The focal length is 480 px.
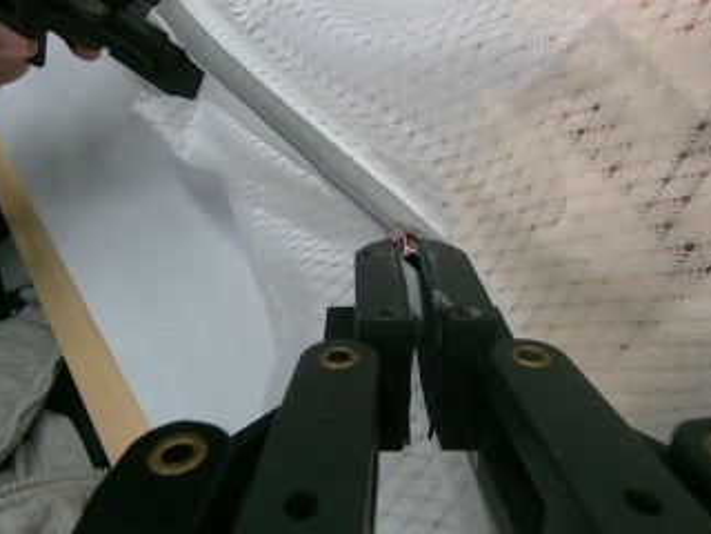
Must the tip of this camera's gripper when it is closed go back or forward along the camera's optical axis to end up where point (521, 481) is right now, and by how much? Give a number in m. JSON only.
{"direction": "back", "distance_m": 0.047}

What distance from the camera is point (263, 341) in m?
0.232

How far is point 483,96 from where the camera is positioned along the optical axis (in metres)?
0.149

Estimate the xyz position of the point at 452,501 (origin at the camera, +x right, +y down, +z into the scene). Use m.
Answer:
(0.030, 0.073, 0.149)

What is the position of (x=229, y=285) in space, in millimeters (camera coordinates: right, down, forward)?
(-64, 10, 253)

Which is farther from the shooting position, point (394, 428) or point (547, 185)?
point (547, 185)

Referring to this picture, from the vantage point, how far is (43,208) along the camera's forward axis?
0.348 meters

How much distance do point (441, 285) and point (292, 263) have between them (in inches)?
4.27

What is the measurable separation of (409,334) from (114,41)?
205mm

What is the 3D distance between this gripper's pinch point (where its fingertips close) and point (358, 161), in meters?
0.054

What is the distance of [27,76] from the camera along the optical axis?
43.4 cm

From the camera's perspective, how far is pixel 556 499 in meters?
0.050

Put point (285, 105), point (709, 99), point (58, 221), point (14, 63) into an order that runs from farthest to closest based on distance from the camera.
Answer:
point (58, 221)
point (14, 63)
point (285, 105)
point (709, 99)

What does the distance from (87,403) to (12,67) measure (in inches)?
6.79

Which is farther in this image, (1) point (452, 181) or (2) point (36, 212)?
(2) point (36, 212)

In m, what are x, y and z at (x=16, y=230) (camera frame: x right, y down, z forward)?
(-0.241, -0.026, 0.354)

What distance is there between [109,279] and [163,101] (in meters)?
0.117

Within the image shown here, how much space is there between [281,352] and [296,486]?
0.170m

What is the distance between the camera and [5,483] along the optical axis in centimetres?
28.3

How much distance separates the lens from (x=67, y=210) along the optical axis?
33.6 centimetres

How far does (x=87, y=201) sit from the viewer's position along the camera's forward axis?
0.331 metres

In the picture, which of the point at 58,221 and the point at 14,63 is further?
the point at 58,221

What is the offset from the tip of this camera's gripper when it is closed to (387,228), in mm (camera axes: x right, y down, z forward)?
(-5, -18, 32)

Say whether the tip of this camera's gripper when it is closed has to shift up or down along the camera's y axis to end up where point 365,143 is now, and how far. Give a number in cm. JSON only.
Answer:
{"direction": "up", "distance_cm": 4.7}

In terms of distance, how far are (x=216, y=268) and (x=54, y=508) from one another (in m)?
0.148

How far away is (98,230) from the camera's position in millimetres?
314

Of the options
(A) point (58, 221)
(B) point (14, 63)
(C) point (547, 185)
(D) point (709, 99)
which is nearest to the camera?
(D) point (709, 99)
